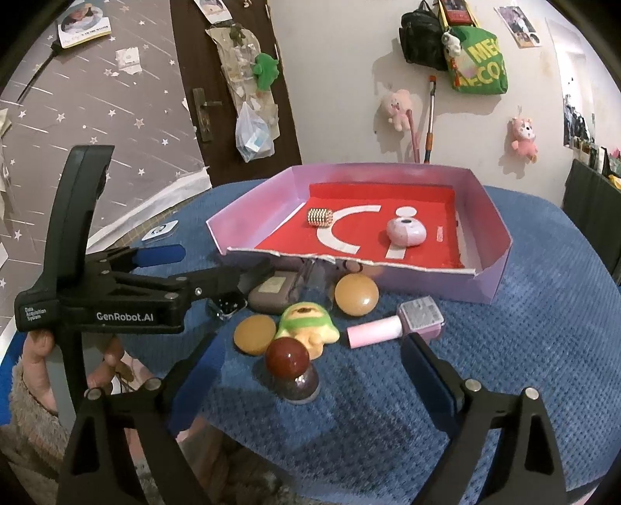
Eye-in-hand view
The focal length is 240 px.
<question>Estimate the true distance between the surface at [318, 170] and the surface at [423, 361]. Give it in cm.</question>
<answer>Around 38.2 cm.</answer>
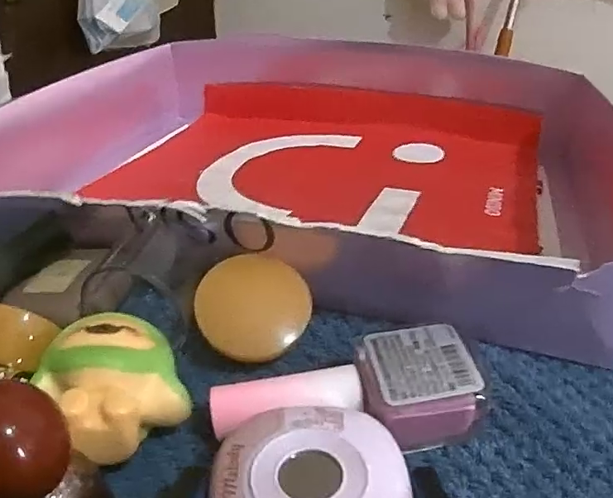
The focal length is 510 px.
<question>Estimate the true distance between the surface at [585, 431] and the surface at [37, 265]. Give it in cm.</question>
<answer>Around 20.9 cm.</answer>
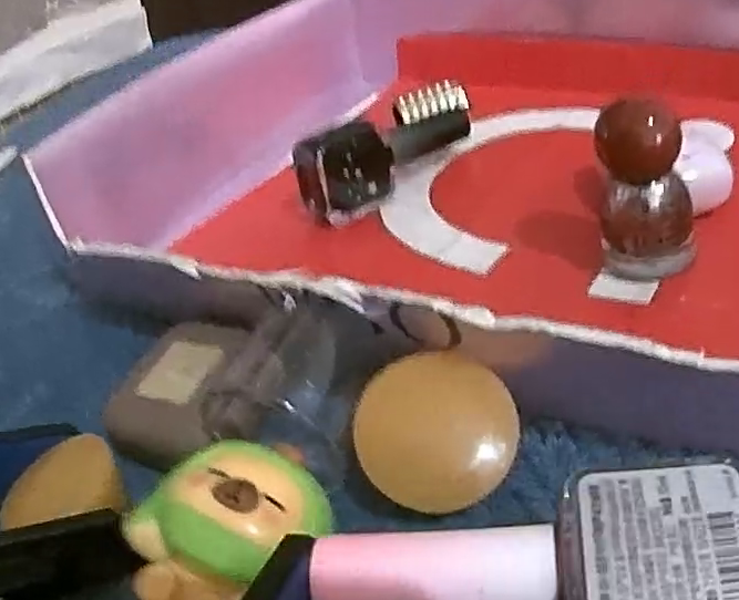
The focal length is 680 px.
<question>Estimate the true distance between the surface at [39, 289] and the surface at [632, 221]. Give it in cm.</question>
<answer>Around 26.5 cm.</answer>
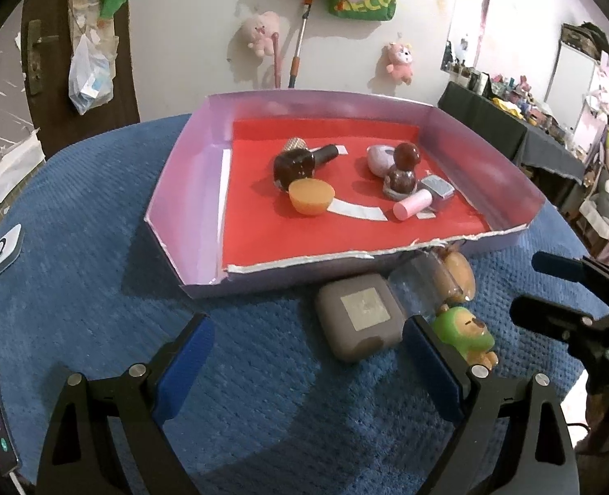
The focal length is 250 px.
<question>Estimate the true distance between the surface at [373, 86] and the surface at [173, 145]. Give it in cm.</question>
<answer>Around 132.8 cm.</answer>
